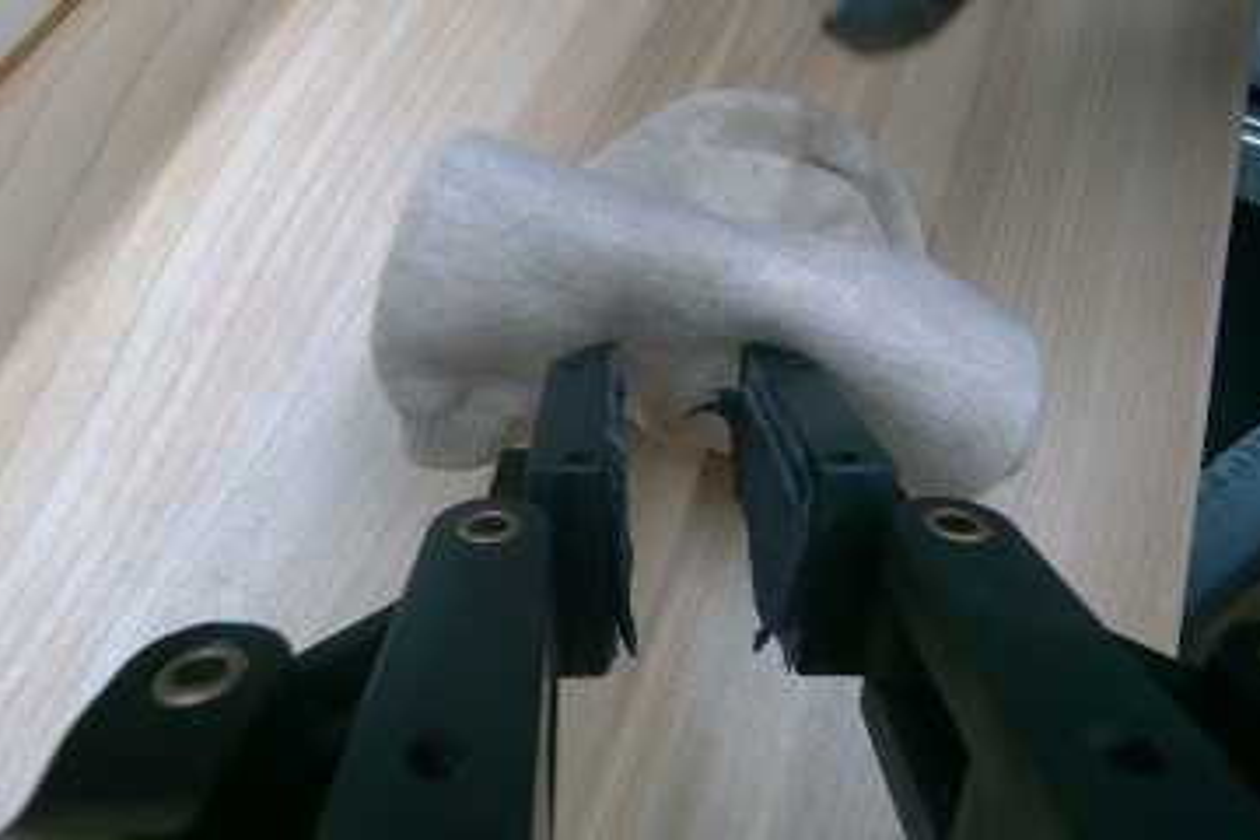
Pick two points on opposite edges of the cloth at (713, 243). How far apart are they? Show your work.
Real size: about 5.1 cm
Endpoints: (704, 445), (721, 91)
Size in the image = sqrt((721 - 704)^2 + (445 - 91)^2) = 354 px
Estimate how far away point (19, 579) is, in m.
0.129
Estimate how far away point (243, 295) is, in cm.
15.0
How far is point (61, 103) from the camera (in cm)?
16.3
